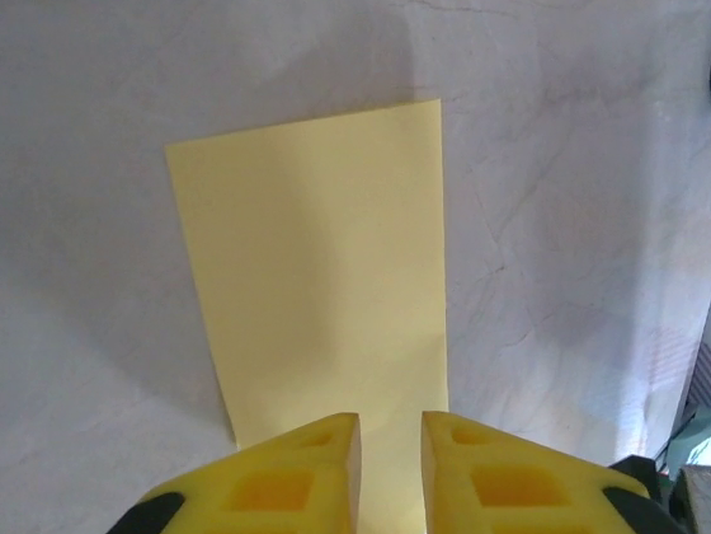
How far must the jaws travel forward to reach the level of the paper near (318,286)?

7 cm from the fingertips.

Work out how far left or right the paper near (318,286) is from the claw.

Roughly 2 cm to the left for the paper near (318,286).

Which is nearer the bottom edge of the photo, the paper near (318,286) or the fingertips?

The fingertips are closer to the bottom edge than the paper near (318,286).

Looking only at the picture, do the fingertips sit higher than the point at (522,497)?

Yes.

